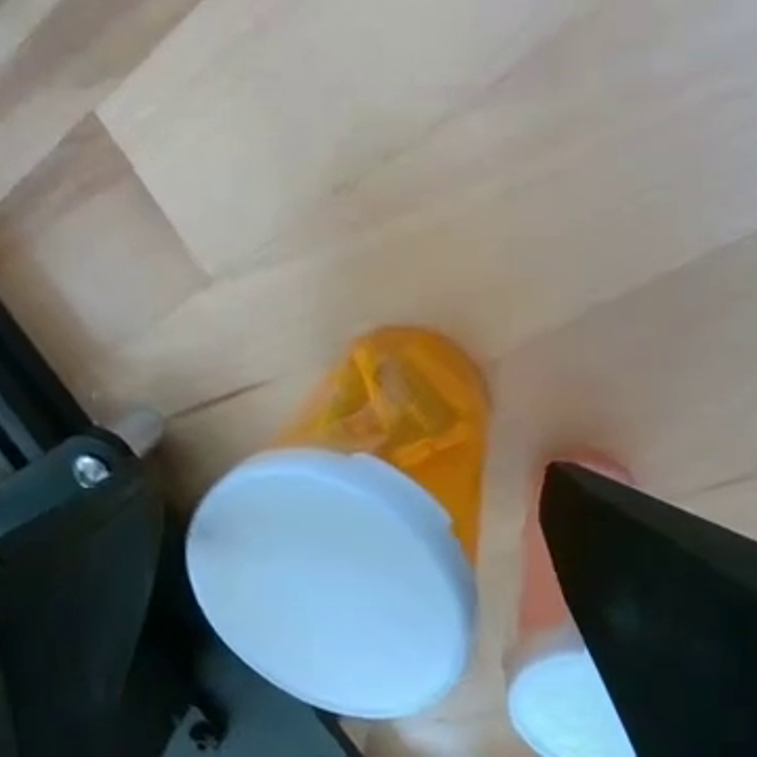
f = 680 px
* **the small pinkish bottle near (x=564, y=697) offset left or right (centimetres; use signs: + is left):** -3.1
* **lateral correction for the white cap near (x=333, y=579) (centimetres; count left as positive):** 0.4
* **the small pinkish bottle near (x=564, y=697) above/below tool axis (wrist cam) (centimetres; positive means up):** -2.3
